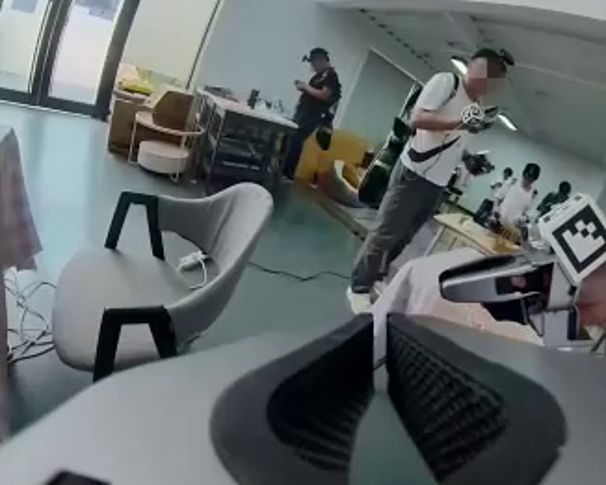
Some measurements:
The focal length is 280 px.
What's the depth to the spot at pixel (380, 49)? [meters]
3.88 m
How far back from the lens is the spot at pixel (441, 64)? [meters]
3.94 m
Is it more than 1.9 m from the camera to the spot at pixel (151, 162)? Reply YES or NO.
YES
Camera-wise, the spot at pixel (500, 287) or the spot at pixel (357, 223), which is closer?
the spot at pixel (500, 287)
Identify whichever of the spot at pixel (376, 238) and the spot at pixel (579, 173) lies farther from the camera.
the spot at pixel (579, 173)
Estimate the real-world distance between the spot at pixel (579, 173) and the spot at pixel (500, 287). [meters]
6.07 m
